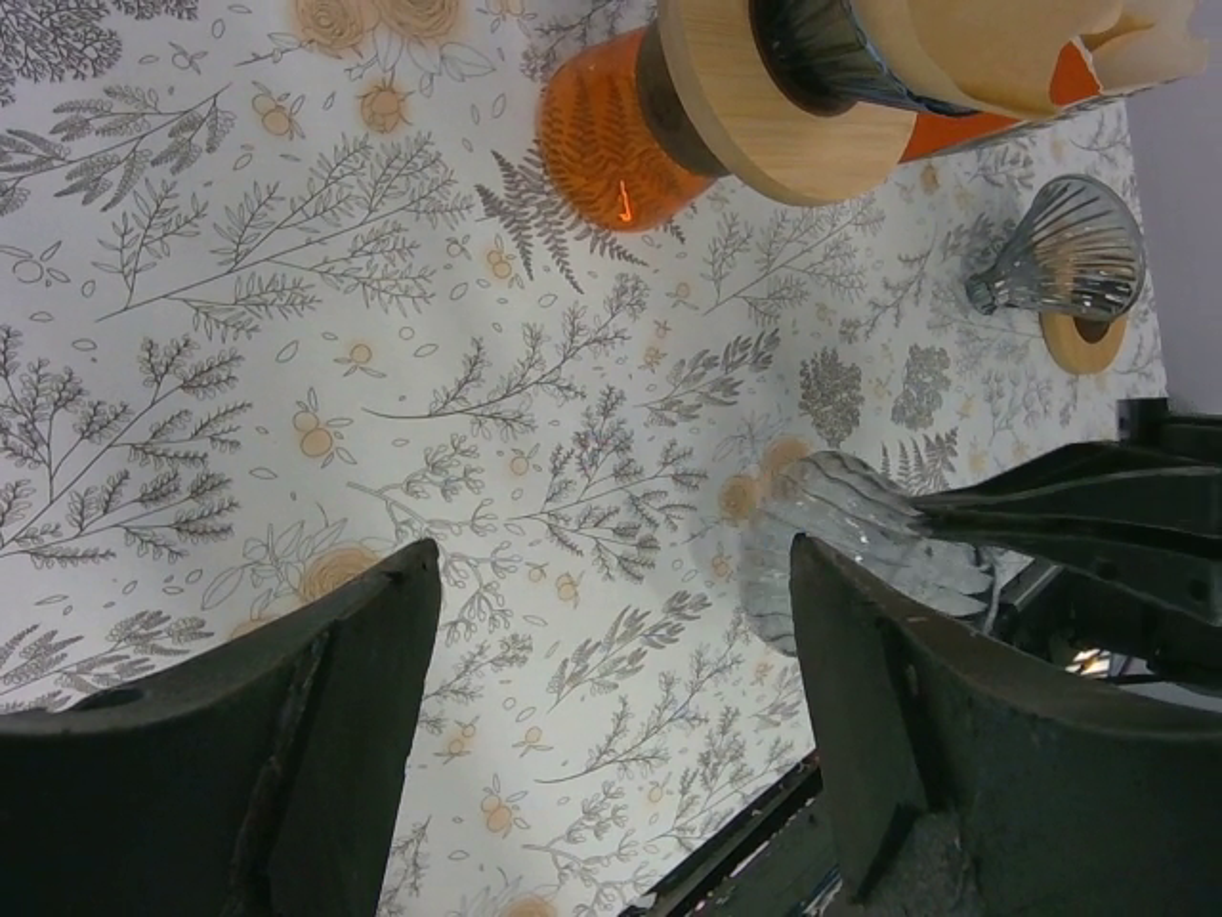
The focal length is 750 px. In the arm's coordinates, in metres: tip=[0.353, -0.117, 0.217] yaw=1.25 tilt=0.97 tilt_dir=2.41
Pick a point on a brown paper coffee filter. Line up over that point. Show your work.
Brown paper coffee filter: pixel (999, 48)
Spot straight below the gripper: (380, 505)
Gap right in the picture ≈ 0.132 m
Gap up in the picture ≈ 0.140 m
Picture right, in the arm's axes = (cos(yaw), sin(yaw)) = (cos(1.25), sin(1.25)) = (0.315, 0.949)
Picture up, in the arm's axes = (-sin(yaw), cos(yaw)) = (-0.949, 0.315)
Move = gap right * picture right + gap up * picture up = 0.132 * (0.315, 0.949) + 0.140 * (-0.949, 0.315) = (-0.091, 0.169) m
Target = tip + move = (0.353, -0.117) + (-0.091, 0.169) = (0.262, 0.052) m
Distance to move = sqrt((-0.091)^2 + 0.169^2) = 0.192 m
Lined up already (within 0.02 m)? 0.192 >= 0.02, so no
